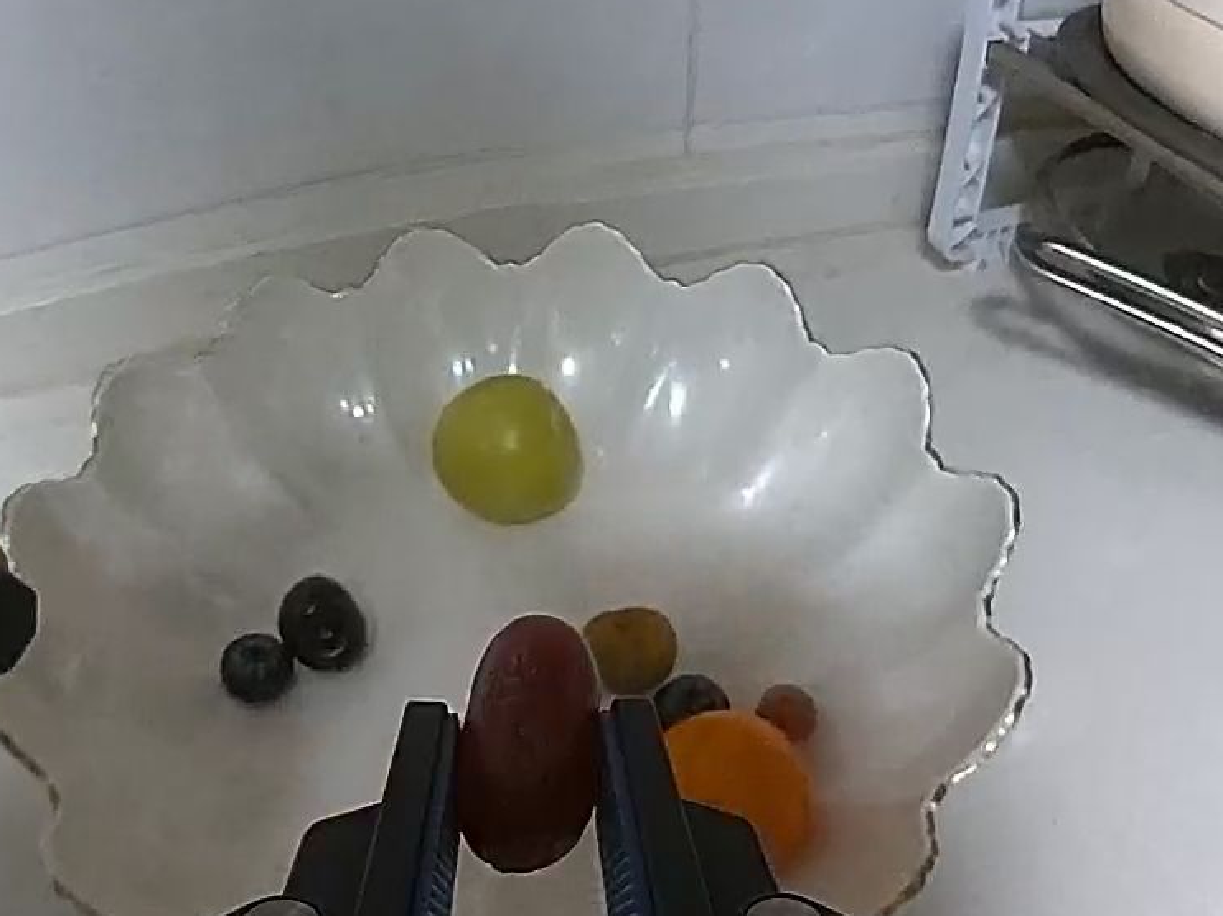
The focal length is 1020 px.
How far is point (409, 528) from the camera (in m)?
0.34
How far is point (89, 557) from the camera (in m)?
0.28
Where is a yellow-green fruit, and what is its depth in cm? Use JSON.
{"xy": [506, 457], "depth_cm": 31.3}
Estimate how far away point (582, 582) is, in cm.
32.3
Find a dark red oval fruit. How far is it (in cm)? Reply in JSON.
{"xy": [524, 747], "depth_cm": 11.5}
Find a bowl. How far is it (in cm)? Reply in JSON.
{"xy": [762, 493], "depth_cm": 32.9}
